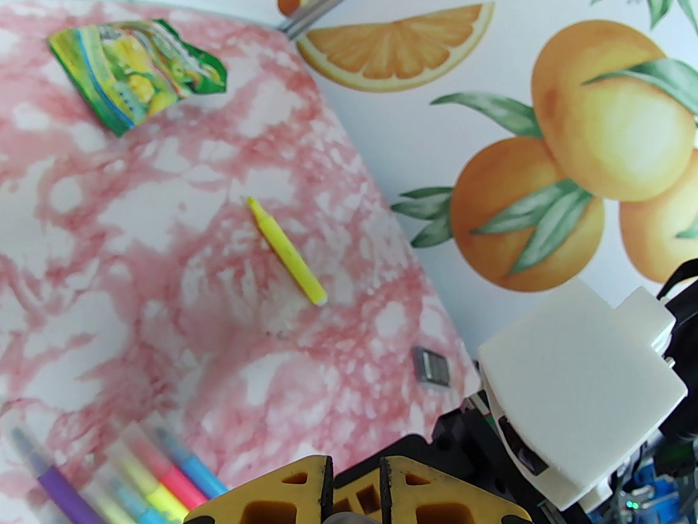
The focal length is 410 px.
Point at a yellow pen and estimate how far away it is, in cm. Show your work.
Location: (268, 227)
Edge pixels: (248, 198), (324, 304)
Span in pixels = √((324 - 248)² + (304 - 198)²) = 130 px
Real span ≈ 12.2 cm
Distance = focal length · real span / span in pixels = 410 · 12.2 / 130 = 38.5 cm
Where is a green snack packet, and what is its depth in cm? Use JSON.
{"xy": [132, 68], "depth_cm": 26.5}
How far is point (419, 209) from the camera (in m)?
0.69
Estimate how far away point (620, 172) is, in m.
0.54
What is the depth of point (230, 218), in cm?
34.5
